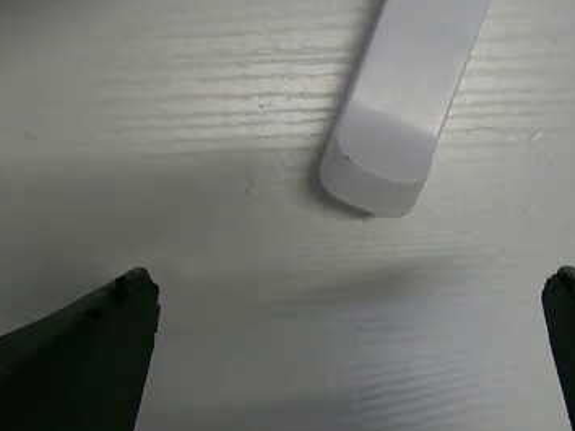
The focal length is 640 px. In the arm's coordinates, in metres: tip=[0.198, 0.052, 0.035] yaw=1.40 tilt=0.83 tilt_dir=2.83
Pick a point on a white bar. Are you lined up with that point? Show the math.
White bar: pixel (376, 163)
Where the gripper would land if lowered vertically: (323, 254)
Gap right in the picture ~ 0.012 m
Gap up in the picture ~ 0.027 m
Picture right, in the arm's axes = (cos(yaw), sin(yaw)) = (cos(1.40), sin(1.40)) = (0.170, 0.985)
Picture up, in the arm's axes = (-sin(yaw), cos(yaw)) = (-0.985, 0.170)
Move = gap right * picture right + gap up * picture up = 0.012 * (0.170, 0.985) + 0.027 * (-0.985, 0.170) = (-0.025, 0.016) m
New position = tip + move = (0.198, 0.052) + (-0.025, 0.016) = (0.173, 0.068) m
Distance to move = sqrt((-0.025)**2 + 0.016**2) = 0.030 m
Lined up (within 0.02 m)? 0.030 >= 0.02, so no
